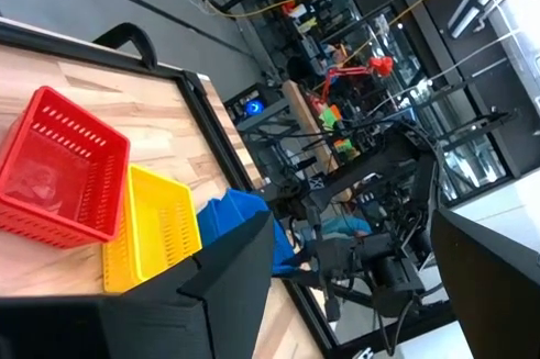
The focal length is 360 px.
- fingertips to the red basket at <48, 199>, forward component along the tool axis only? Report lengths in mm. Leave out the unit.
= 250
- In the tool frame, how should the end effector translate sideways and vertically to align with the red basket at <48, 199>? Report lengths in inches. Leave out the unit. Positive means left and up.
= [12.0, -4.3]
